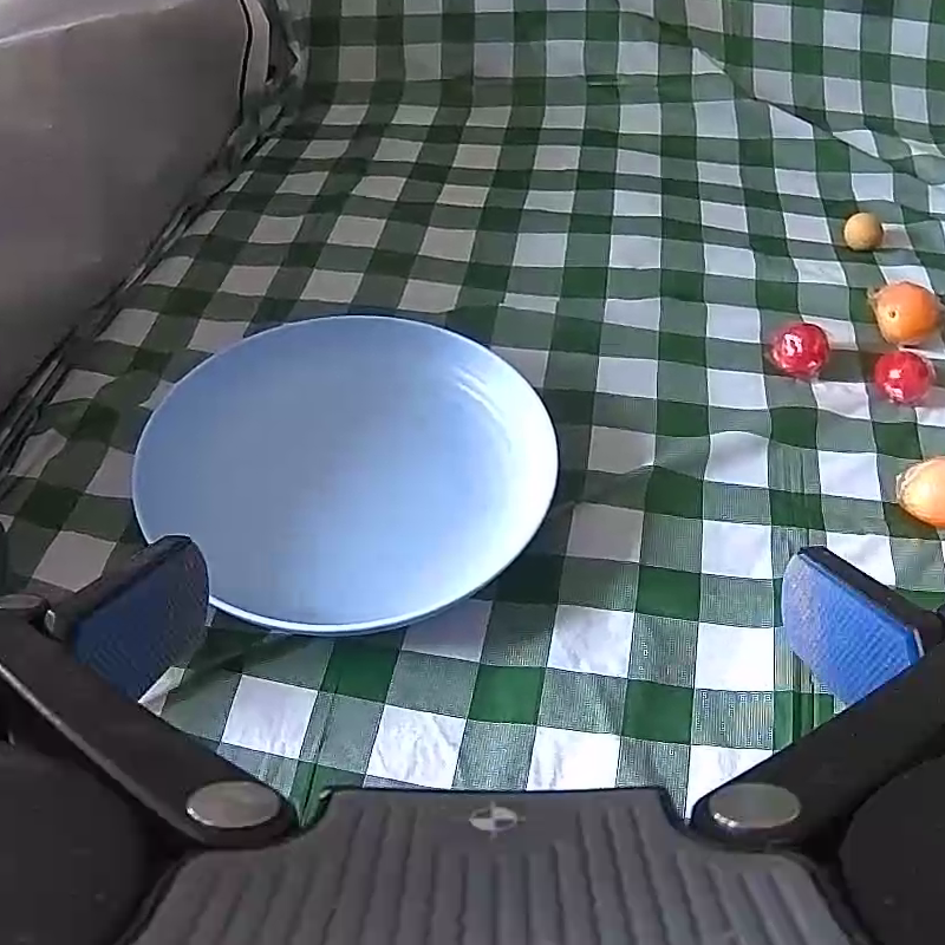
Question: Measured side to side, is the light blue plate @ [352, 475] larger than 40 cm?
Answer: no

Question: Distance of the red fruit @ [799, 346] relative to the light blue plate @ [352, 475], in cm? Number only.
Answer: 24.8

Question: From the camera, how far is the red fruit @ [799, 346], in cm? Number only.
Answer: 46.6

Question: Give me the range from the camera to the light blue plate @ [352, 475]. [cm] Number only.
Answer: 41.1

